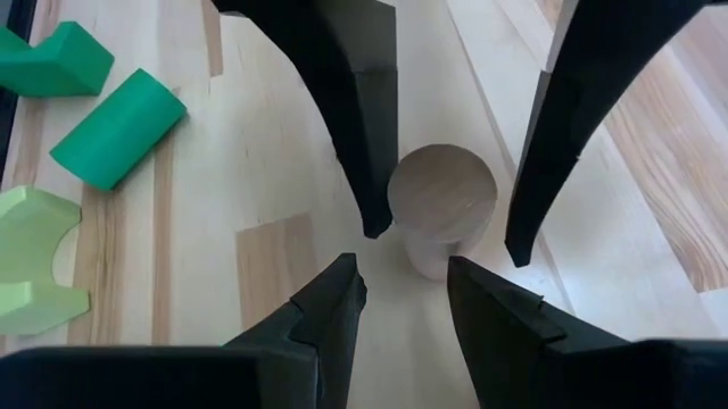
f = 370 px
Q: What's the depth of the green cylinder near (117, 127) in this frame? I need it in centimeters. Reply in plain English.
A: Looks like 18.1 centimetres.
Q: Hey, which is nearer the camera, pixel (494, 359) or pixel (659, 91)? Reply in plain English.
A: Pixel (494, 359), I think.
Q: I need the actual distance from the green cylinder near (117, 127) to the light-green arch near (34, 256), not the on-screen one. I need it in centimeters. Reply in plain English.
A: Best guess: 7.3 centimetres.
Q: Would the light-green arch near (34, 256) be more than 40 centimetres from the camera in this shot? Answer yes or no.
A: no
Q: What's the camera depth reading for pixel (220, 284)? I need it in centimeters. Reply in plain English.
A: Estimated at 16.8 centimetres.
